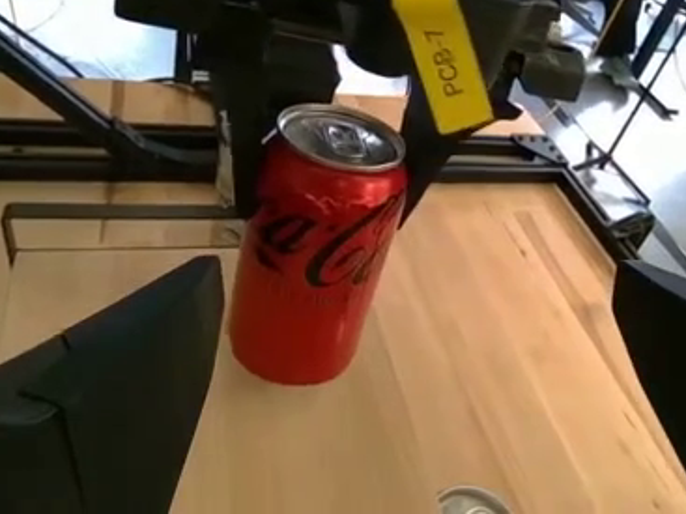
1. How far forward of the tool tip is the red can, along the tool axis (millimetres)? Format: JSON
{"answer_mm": 119}
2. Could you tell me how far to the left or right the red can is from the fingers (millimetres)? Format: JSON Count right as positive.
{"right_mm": -33}
